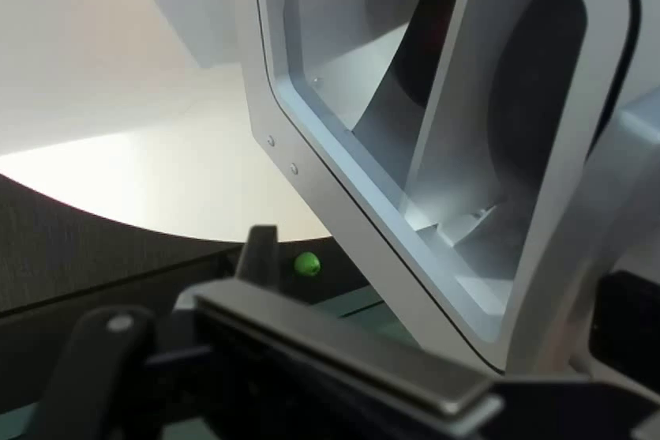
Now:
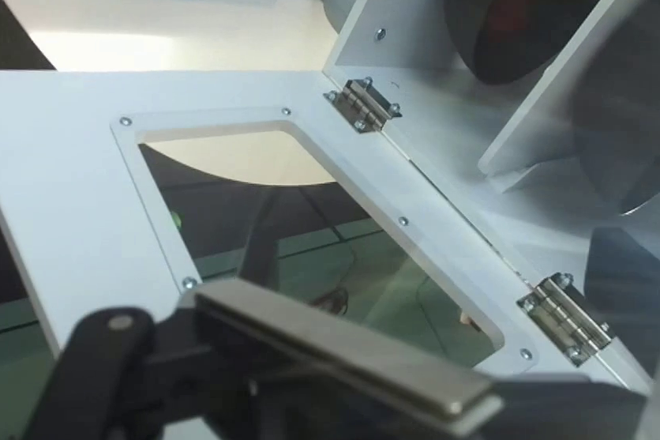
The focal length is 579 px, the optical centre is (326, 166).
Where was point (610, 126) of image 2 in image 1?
[521, 153]
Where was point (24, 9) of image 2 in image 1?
out of view
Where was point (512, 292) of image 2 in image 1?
hidden
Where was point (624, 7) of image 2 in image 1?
[495, 6]
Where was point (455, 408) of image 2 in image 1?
on the gripper
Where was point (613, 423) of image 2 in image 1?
on the gripper
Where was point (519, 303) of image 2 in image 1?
hidden
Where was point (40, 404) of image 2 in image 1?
on the gripper
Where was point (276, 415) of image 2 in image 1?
on the gripper
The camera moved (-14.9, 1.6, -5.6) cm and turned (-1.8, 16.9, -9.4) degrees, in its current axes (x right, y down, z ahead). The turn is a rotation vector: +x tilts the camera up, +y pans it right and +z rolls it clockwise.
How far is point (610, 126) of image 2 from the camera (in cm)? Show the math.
Same point in image 1: (521, 153)
Lens distortion: small
With the camera's turn undone = (521, 153) rotated by (1.8, -16.9, 9.4) degrees = (345, 153)
Shift in x = 345 − 610 = -265 px
Pixels from centre = 345 − 326 = 19 px
Depth = (focal length × move right − pixels from centre × move ahead) ÷ shift = (579 × (-14.9) − 19 × (-5.6)) ÷ (-265) = (-8627.1 − (-106.4)) ÷ (-265) = -8520.7 ÷ (-265) = 32.2 cm
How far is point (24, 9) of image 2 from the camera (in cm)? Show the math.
Same point in image 1: out of view, so can't triangulate
Estimated depth ≈ 34.3 cm
